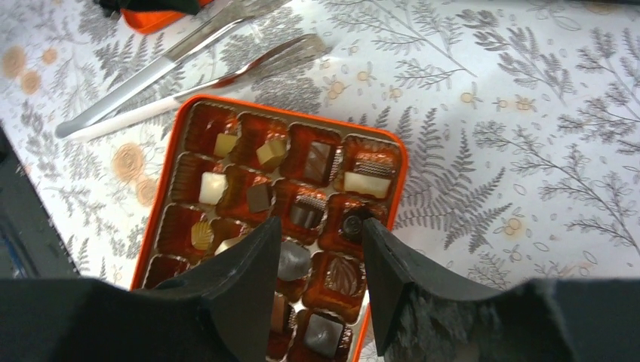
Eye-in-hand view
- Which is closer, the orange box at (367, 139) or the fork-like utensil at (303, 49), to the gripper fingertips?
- The orange box
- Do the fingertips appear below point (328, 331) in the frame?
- No
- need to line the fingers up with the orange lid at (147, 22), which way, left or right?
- Left
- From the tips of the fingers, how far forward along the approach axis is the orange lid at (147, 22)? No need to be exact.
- 27 cm
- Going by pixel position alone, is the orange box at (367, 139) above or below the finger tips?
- Above
